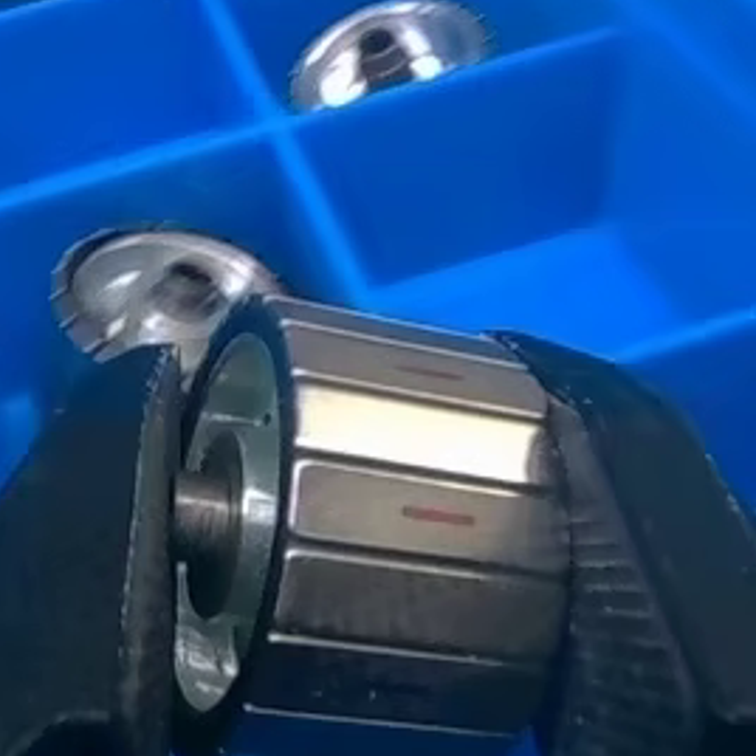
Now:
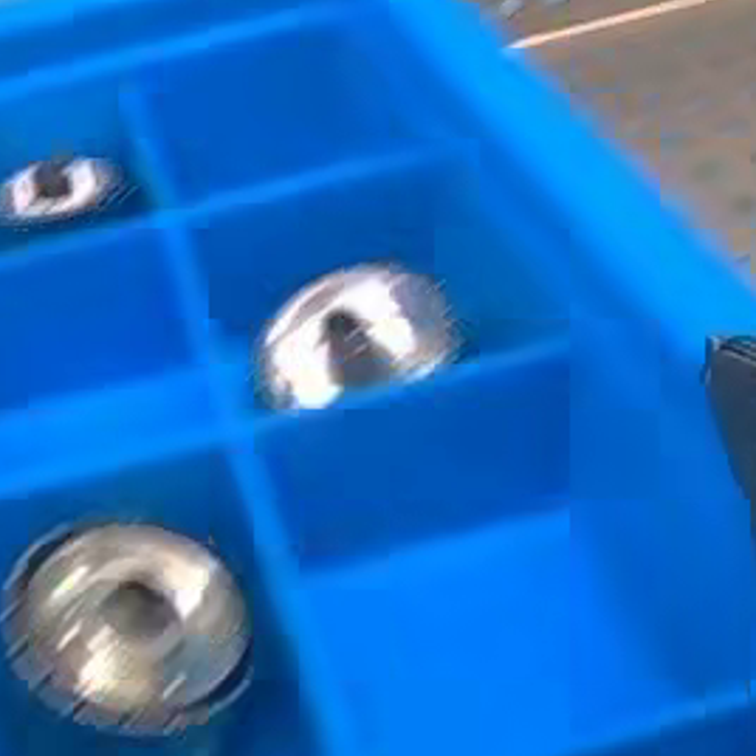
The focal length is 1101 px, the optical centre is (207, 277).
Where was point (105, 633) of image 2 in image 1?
[156, 319]
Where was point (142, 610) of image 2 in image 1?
[190, 298]
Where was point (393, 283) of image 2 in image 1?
[426, 6]
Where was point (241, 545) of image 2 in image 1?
[289, 244]
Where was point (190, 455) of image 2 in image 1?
[231, 154]
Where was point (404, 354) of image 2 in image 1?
[442, 67]
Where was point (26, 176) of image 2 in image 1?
out of view
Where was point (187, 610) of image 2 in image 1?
[233, 293]
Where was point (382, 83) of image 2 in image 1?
out of view
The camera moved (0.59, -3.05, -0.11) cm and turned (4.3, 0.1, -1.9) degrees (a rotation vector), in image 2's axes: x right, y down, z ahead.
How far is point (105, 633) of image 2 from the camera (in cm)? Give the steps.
In image 1: (156, 319)
Lens distortion: small
With the camera's turn undone = (156, 319) rotated by (-4.3, -0.1, 1.9) degrees = (151, 400)
Shift in y = 400 - 633 = -233 px
Pixels from centre = 400 - 277 = 123 px
Depth = (focal length * move down - pixels from centre * move ahead) / shift = (1101 * (-3.05) - 123 * (-0.11)) / (-233) = (-3358.05 - (-13.53)) / (-233) = -3344.52 / (-233) = 14.4 cm
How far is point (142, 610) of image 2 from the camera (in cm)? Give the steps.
In image 1: (190, 298)
Lens distortion: small
With the camera's turn undone = (190, 298) rotated by (-4.3, -0.1, 1.9) degrees = (186, 380)
Shift in y = 380 - 610 = -230 px
Pixels from centre = 380 - 277 = 103 px
Depth = (focal length * move down - pixels from centre * move ahead) / shift = (1101 * (-3.05) - 103 * (-0.11)) / (-230) = (-3358.05 - (-11.33)) / (-230) = -3346.72 / (-230) = 14.6 cm
